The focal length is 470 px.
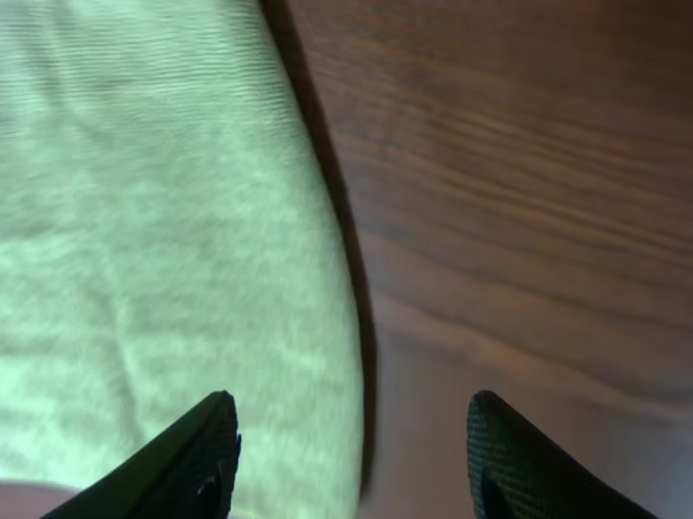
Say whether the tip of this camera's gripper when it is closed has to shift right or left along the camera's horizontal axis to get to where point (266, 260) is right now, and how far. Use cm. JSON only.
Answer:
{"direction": "left", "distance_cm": 3.9}

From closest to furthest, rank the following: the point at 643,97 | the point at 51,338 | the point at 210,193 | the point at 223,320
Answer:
1. the point at 643,97
2. the point at 210,193
3. the point at 223,320
4. the point at 51,338

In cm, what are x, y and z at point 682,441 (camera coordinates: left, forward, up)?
(-16.5, 22.9, -9.0)

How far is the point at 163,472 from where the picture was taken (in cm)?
6.1

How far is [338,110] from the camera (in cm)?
20.1

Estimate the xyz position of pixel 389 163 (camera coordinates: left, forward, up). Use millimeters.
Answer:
(-19, 205, 42)

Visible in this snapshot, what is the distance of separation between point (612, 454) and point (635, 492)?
0.089 feet

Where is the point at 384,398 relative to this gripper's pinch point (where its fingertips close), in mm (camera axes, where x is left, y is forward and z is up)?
(-20, 151, -38)

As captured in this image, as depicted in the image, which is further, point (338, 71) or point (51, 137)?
point (51, 137)

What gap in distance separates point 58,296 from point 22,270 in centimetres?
2.3

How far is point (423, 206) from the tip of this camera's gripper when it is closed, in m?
0.133

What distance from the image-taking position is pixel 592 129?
0.621 feet

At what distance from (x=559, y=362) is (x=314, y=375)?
0.122 metres

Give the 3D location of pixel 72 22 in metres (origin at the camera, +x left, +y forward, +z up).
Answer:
(0.121, 0.204, 0.105)

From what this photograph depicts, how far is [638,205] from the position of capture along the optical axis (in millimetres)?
196

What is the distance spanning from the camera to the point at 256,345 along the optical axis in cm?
24.5

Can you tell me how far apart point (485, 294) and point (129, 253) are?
178 millimetres

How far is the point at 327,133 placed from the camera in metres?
0.205

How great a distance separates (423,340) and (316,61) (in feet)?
0.453

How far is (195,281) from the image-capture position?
238mm

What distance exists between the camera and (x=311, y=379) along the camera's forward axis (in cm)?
24.7

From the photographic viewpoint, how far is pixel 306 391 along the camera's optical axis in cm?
25.0

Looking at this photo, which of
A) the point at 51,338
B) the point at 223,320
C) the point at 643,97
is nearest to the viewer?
the point at 643,97

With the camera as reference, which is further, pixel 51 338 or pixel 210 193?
pixel 51 338

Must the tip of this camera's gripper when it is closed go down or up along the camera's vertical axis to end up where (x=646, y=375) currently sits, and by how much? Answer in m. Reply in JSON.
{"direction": "down", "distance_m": 0.021}

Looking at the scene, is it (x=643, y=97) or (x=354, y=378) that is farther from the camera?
(x=354, y=378)
